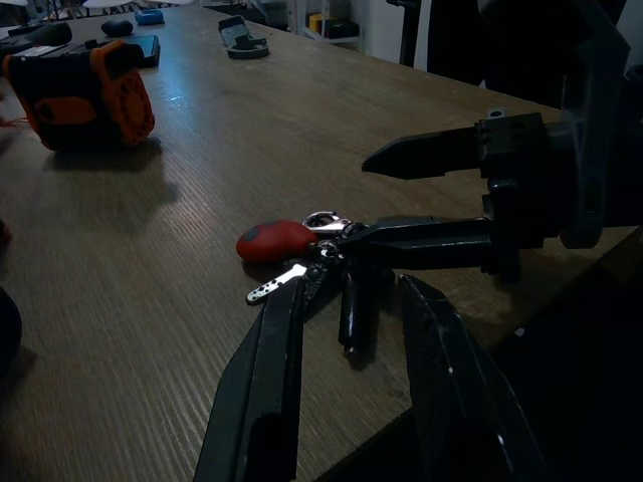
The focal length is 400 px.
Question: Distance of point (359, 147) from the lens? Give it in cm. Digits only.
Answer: 37.0

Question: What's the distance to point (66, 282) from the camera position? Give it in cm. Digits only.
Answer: 23.9

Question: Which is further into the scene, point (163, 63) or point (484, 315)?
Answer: point (163, 63)

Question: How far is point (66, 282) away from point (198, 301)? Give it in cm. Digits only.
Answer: 8.7

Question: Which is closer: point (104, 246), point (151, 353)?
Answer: point (151, 353)

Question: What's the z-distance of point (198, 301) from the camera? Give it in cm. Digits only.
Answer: 22.2

